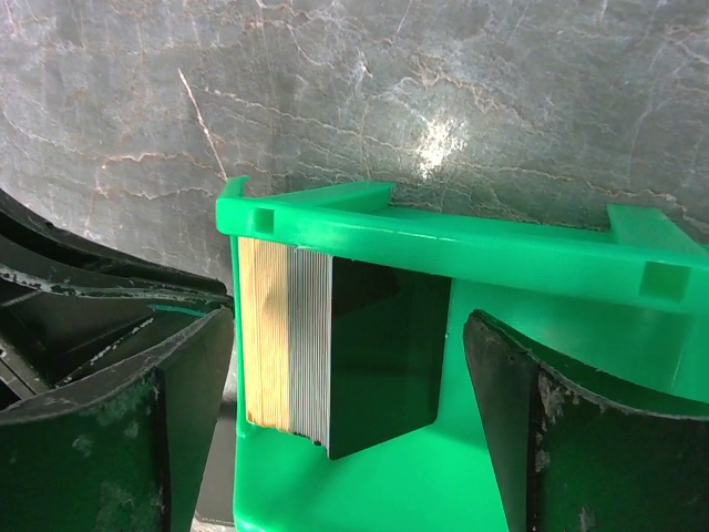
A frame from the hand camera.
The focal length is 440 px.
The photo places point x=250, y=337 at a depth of 171 mm.
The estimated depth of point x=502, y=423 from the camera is 114 mm.
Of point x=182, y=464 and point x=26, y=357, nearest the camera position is point x=182, y=464.
